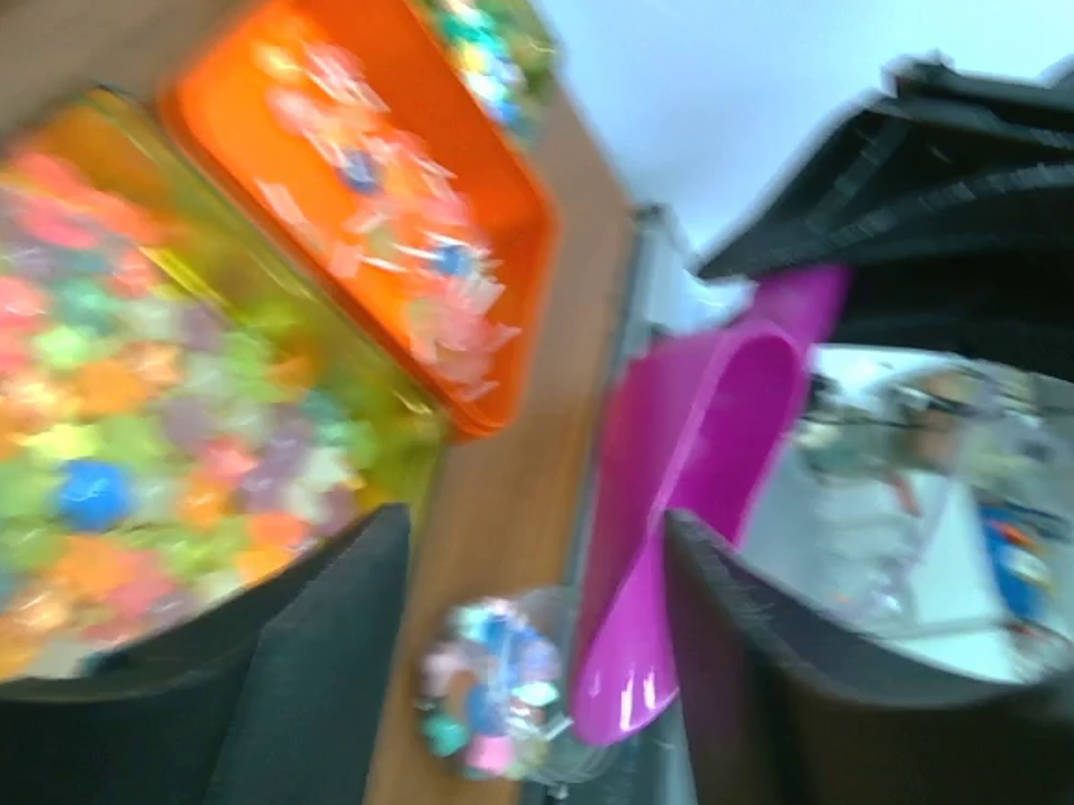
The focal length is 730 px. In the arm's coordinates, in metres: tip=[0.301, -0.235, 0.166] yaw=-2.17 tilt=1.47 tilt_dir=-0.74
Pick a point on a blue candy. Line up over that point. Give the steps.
Blue candy: at (93, 492)
Where the gripper would land: (137, 624)
Offset right in the image ~ -0.026 m
Offset up in the image ~ 0.032 m
Image right, in the arm's axes = (cos(yaw), sin(yaw)) = (cos(-2.17), sin(-2.17)) = (-0.564, -0.826)
Image up, in the arm's axes = (-sin(yaw), cos(yaw)) = (0.826, -0.564)
Move = offset right * image right + offset up * image up = -0.026 * (-0.564, -0.826) + 0.032 * (0.826, -0.564) = (0.041, 0.003) m
Goal = tip + move = (0.301, -0.235) + (0.041, 0.003) = (0.342, -0.232) m
Distance to move = sqrt(0.041**2 + 0.003**2) = 0.041 m
Lined up before moving (within 0.02 m)? 0.041 >= 0.02, so no
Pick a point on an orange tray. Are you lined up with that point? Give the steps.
Orange tray: at (342, 0)
Where the gripper would land: (137, 624)
Offset right in the image ~ -0.008 m, after correcting for the viewing angle (in raw pixels, the point is right of the landing spot)
Offset up in the image ~ 0.299 m
Image right, in the arm's axes = (cos(yaw), sin(yaw)) = (cos(-2.17), sin(-2.17)) = (-0.564, -0.826)
Image up, in the arm's axes = (-sin(yaw), cos(yaw)) = (0.826, -0.564)
Move = offset right * image right + offset up * image up = -0.008 * (-0.564, -0.826) + 0.299 * (0.826, -0.564) = (0.251, -0.162) m
Goal = tip + move = (0.301, -0.235) + (0.251, -0.162) = (0.552, -0.397) m
Distance to move = sqrt(0.251**2 + (-0.162)**2) = 0.299 m
Lined up (within 0.02 m)? 0.299 >= 0.02, so no
